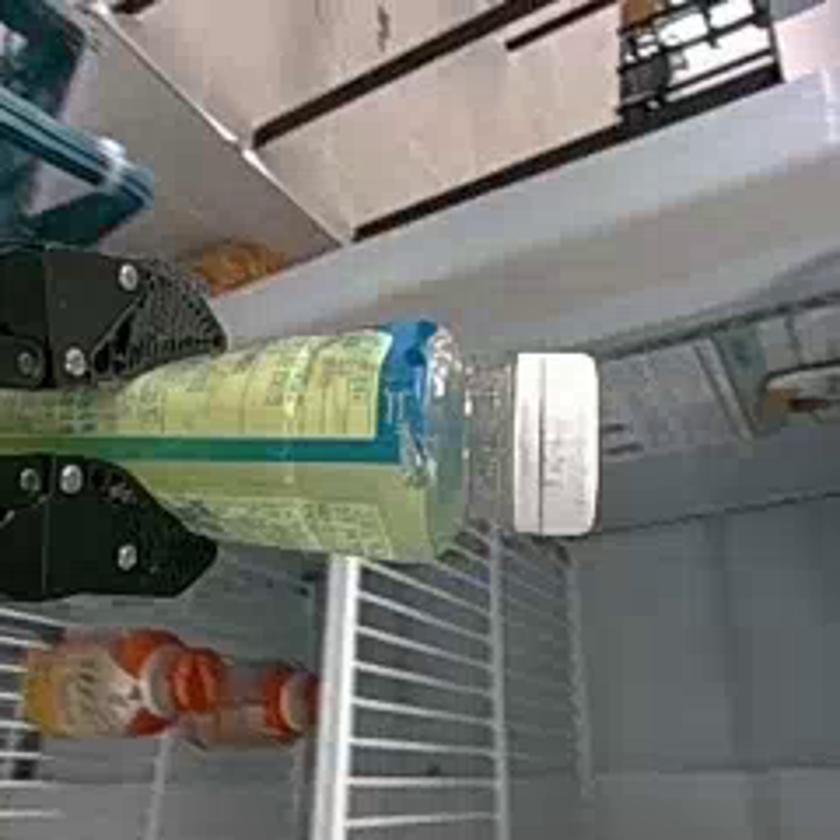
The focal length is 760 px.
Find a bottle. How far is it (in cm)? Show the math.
Pixel: (117, 684)
Endpoints: (26, 684), (215, 684)
Apparent size = 215 - 26 = 189 px
True size ≈ 11.8 cm
Distance from the camera = focal length × true size / apparent size = 760 × 11.8 / 189 = 47.4 cm
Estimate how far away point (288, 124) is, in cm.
127.1
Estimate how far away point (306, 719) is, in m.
0.58
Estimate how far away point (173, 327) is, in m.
0.17
